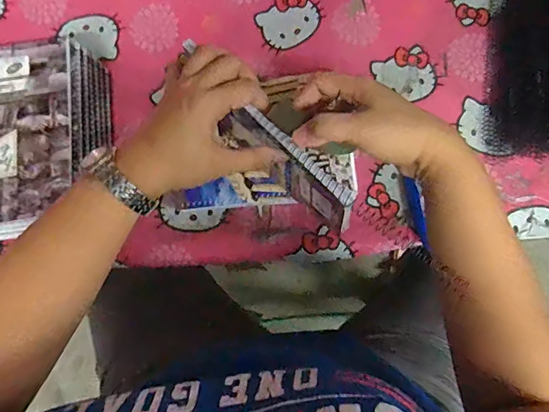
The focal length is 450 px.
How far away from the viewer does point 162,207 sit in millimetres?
560

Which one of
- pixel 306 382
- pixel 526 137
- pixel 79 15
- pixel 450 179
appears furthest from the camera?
pixel 79 15

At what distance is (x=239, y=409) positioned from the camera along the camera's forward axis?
0.906 feet

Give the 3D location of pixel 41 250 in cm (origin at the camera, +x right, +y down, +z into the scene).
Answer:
(-16.1, 3.0, 34.8)

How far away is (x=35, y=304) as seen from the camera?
0.346 meters

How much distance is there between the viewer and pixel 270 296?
1.139 m

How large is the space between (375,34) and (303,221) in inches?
10.06

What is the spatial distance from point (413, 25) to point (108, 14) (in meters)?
0.394

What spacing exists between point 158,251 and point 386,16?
404 mm

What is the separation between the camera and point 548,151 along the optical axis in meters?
0.496

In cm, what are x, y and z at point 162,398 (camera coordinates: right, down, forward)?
(-6.6, 11.7, 29.4)

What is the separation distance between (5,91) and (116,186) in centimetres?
26.0

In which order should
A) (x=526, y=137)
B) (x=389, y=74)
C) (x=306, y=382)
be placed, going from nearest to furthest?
(x=306, y=382), (x=526, y=137), (x=389, y=74)

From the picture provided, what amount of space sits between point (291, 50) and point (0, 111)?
0.327 metres

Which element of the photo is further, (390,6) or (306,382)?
(390,6)

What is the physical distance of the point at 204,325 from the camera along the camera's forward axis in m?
0.600

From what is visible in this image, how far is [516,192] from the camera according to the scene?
50.1 cm

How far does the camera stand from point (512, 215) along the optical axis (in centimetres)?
49.9

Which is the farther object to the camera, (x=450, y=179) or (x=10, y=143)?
(x=10, y=143)

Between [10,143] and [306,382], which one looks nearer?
[306,382]

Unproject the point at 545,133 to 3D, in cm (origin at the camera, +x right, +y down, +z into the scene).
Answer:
(31.7, -8.5, 48.6)

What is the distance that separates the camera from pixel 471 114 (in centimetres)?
52.7

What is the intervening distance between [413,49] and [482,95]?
10.5 centimetres
